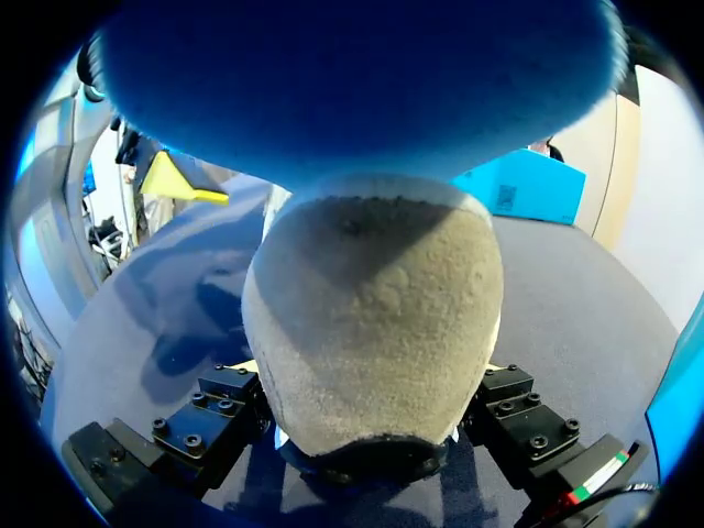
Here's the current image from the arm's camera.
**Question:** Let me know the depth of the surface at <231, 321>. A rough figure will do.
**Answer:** 6 inches

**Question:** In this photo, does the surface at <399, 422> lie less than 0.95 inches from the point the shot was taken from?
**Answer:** no

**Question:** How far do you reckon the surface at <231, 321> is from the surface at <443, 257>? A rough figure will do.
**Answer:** 7 inches

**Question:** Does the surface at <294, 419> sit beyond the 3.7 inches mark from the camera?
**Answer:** no

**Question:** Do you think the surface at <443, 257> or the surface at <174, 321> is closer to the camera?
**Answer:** the surface at <443, 257>

